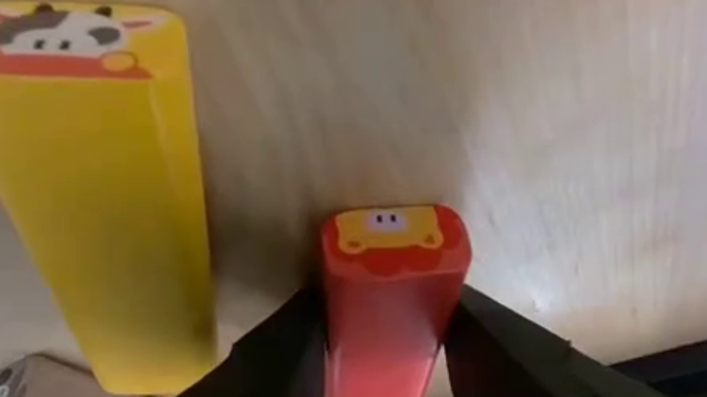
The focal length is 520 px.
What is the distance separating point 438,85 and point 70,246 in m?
0.056

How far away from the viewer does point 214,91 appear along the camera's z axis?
0.069 metres

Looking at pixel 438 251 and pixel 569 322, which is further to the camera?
pixel 569 322

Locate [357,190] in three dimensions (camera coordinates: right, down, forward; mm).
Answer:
(1, -1, 85)

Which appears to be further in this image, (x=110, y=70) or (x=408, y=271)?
(x=408, y=271)

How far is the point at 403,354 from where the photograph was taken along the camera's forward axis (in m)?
0.099

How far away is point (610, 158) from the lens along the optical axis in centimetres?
8.6

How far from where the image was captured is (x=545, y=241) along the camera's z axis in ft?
0.327

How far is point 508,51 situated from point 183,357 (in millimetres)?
76

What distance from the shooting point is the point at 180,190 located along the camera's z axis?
0.067 meters

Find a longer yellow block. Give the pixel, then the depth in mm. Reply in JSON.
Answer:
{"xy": [93, 185], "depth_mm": 63}

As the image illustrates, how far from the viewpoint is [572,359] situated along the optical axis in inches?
2.85

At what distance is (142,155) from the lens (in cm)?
6.1

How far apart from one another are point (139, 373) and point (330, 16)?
0.248 feet

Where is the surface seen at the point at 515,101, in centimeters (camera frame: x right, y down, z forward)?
(2.3, -1.4, 7.6)

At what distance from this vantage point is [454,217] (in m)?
0.089

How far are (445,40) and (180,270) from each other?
0.165 feet

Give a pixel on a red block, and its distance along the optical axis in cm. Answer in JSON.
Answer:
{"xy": [387, 289], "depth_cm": 8.4}

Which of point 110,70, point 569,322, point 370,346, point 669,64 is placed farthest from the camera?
point 569,322
